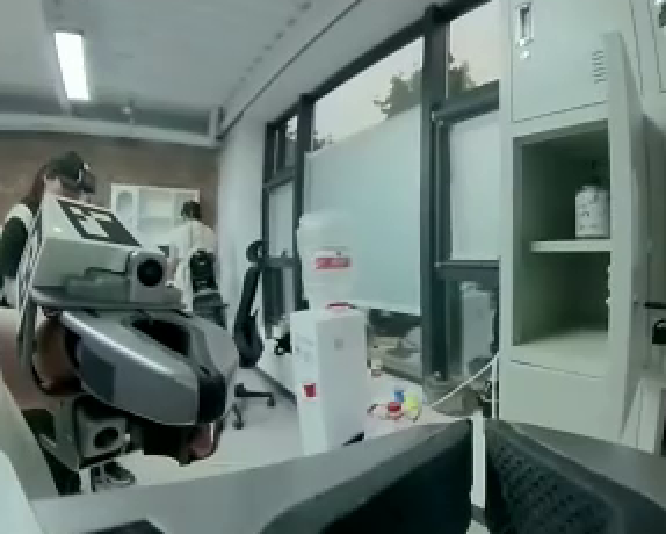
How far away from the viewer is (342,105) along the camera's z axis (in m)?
2.79

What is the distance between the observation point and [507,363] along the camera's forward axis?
617 mm

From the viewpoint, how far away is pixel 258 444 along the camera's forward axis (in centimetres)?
223.1

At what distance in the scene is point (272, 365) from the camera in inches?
129.89

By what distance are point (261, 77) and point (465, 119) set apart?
228.7 cm

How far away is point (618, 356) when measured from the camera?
0.24 m

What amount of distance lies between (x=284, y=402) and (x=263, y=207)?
2.14m

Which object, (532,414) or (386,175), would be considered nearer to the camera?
(532,414)

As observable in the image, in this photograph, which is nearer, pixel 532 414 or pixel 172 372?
pixel 172 372

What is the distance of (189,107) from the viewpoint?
420.5cm

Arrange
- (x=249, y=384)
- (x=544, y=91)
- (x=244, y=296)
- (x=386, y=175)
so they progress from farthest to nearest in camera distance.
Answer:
(x=249, y=384) → (x=244, y=296) → (x=386, y=175) → (x=544, y=91)

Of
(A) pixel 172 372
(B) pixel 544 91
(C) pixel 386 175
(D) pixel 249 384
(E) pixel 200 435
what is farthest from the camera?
(D) pixel 249 384

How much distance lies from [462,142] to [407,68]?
812 millimetres

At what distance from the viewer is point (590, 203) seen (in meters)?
0.53

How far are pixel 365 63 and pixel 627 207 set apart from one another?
8.690 feet

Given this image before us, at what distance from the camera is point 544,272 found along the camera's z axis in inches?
25.52

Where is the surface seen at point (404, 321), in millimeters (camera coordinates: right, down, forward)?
(429, 341, 2156)

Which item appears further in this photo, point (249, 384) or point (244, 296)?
point (249, 384)

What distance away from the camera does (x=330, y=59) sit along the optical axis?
8.505 feet

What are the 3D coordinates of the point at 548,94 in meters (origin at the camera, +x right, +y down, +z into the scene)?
(0.374, -0.332, 0.521)

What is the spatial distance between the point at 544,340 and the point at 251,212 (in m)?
3.75

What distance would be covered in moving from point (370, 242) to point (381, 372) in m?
0.86

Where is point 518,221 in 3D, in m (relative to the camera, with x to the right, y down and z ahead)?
(0.355, -0.091, 0.615)
